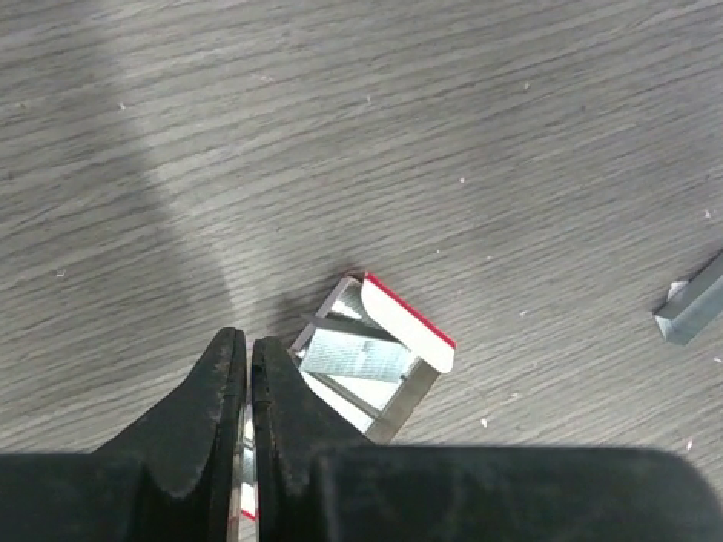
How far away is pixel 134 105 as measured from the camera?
0.149m

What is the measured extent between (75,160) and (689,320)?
0.675ft

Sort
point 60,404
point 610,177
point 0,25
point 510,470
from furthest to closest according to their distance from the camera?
1. point 610,177
2. point 60,404
3. point 0,25
4. point 510,470

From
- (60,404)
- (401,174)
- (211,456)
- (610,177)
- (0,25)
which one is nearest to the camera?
(211,456)

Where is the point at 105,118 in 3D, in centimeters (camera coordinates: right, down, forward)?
(-6.0, -3.6, 14.7)

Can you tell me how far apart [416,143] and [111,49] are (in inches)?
3.32

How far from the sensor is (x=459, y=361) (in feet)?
0.687

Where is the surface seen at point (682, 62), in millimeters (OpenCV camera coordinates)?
(98, -65, 223)

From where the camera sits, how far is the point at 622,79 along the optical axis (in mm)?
214

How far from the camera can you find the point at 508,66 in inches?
7.64

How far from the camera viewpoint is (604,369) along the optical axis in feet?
0.779

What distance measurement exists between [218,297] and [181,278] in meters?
0.011

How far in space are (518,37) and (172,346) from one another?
12.8 cm

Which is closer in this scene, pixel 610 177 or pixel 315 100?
pixel 315 100

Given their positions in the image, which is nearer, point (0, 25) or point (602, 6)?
point (0, 25)

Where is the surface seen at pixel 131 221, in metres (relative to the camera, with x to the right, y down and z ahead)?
(-0.056, -0.012, 0.155)

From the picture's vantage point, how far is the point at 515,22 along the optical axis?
0.192 metres

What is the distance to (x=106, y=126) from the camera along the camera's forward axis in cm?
14.8

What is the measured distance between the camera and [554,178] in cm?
21.0

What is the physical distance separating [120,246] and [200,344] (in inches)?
1.33

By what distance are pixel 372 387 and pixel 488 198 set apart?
0.211ft

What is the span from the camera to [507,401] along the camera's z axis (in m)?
0.222

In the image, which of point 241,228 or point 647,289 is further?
point 647,289
